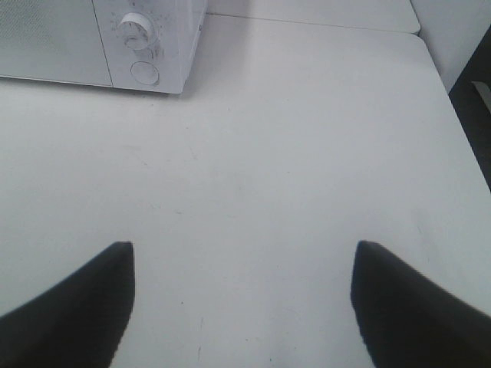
the round button located at <143, 72> horizontal side vs hand: Left.
gripper advance to level with the round button located at <143, 72>: 16.0 inches.
